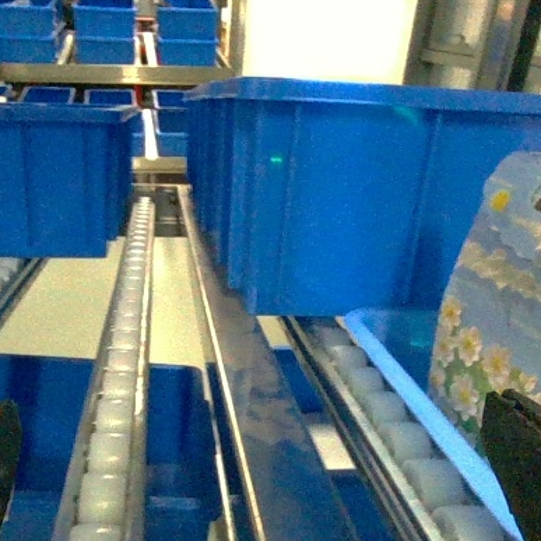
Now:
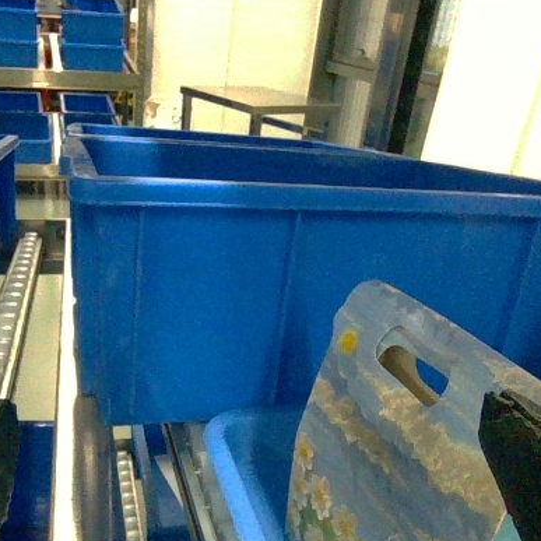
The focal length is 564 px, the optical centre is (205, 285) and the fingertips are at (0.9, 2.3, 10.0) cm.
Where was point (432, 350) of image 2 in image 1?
out of view
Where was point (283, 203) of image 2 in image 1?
[425, 102]
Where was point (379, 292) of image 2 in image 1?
[530, 156]
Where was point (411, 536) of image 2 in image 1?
out of view
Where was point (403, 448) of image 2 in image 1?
out of view
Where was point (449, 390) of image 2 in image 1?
out of view
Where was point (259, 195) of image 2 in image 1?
[403, 94]
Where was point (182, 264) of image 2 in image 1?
[330, 161]
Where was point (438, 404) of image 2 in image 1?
out of view
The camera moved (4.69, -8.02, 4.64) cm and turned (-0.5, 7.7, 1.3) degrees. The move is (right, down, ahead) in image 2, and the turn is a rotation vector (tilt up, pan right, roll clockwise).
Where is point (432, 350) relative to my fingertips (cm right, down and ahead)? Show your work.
In image 1: out of view, so can't triangulate
Depth by eye ~ 23.3 cm
Right of the camera = (x - centre x) * depth / focal length = (432 - 205) * 23.3 / 564 = 9.4 cm
Down from the camera = (y - centre y) * depth / focal length = (350 - 285) * 23.3 / 564 = 2.7 cm
Offset = (right, down, depth) - fingertips = (9.4, 2.7, 23.3) - (0.9, 2.3, 10.0) = (8.5, 0.4, 13.3) cm
Would closing now pinch that exact spot? no
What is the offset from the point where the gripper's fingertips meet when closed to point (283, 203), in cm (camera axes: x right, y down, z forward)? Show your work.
In image 1: (425, 102)
Lens distortion: small
Without the rotation = (425, 102) rotated by (0.5, -7.7, -1.3) degrees = (338, 100)
Shift in y = 100 - 203 = -103 px
Pixels from centre = 100 - 285 = -185 px
Depth = (focal length * move down - pixels from centre * move ahead) / shift = (564 * (-8.02) - (-185) * 4.64) / (-103) = (-4523.28 - (-858.4)) / (-103) = -3664.88 / (-103) = 35.6 cm
Right of the camera = (x - centre x) * depth / focal length = (283 - 205) * 35.6 / 564 = 4.9 cm
Down from the camera = (y - centre y) * depth / focal length = (203 - 285) * 35.6 / 564 = -5.2 cm
Offset = (right, down, depth) - fingertips = (4.9, -5.2, 35.6) - (0.9, 2.3, 10.0) = (4.0, -7.5, 25.6) cm
Would closing now pinch that exact spot? no
